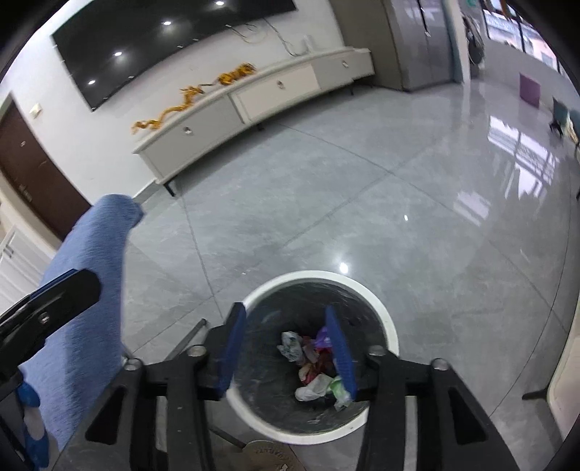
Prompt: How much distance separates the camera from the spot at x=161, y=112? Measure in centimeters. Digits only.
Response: 108.3

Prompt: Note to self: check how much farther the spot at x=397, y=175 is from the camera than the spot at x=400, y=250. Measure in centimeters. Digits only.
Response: 17.0

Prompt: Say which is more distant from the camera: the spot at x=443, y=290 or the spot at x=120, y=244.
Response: spot at x=443, y=290

